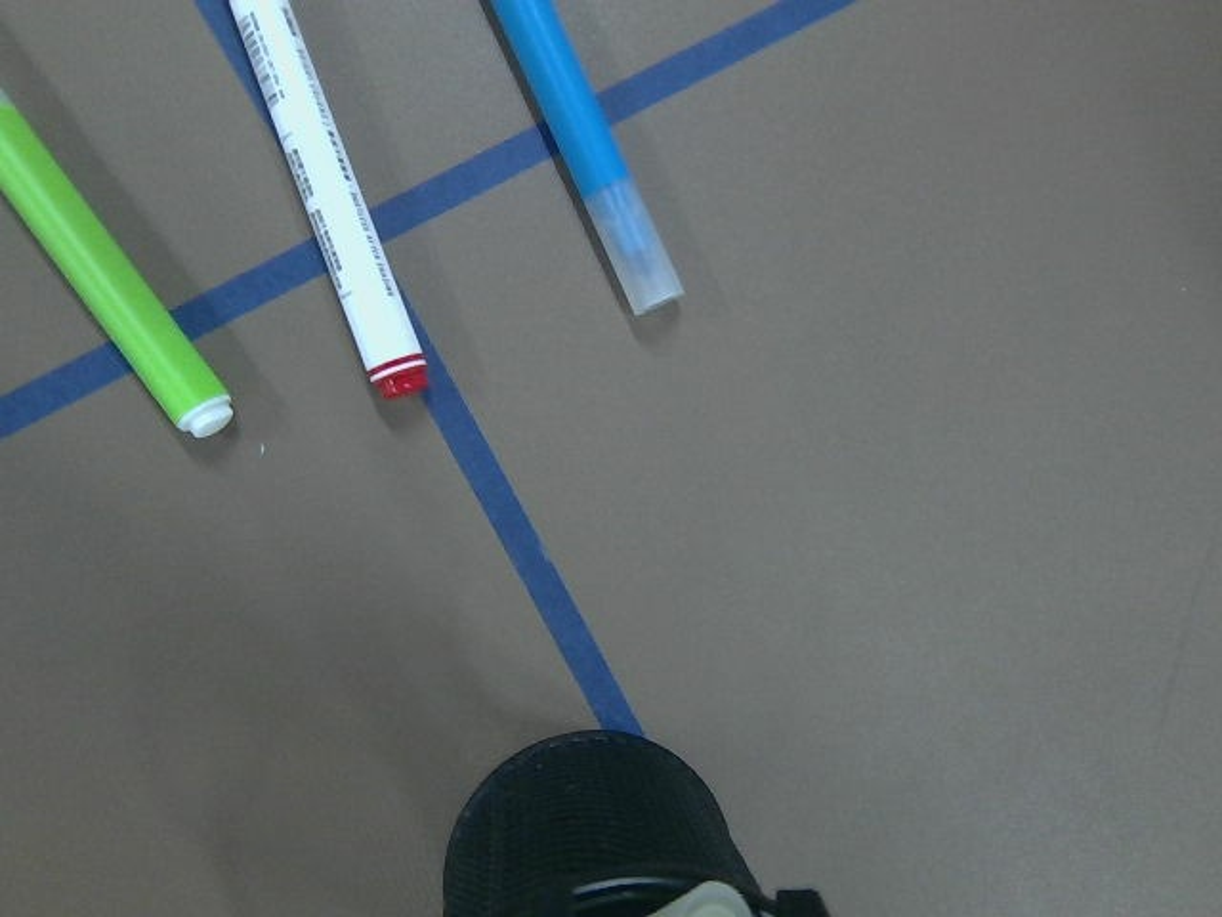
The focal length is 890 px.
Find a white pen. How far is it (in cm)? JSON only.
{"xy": [312, 144], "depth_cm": 23.3}
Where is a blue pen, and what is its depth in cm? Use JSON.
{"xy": [531, 27], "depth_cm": 24.1}
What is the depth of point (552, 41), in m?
0.24
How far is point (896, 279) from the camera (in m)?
0.27
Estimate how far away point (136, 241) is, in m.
0.24
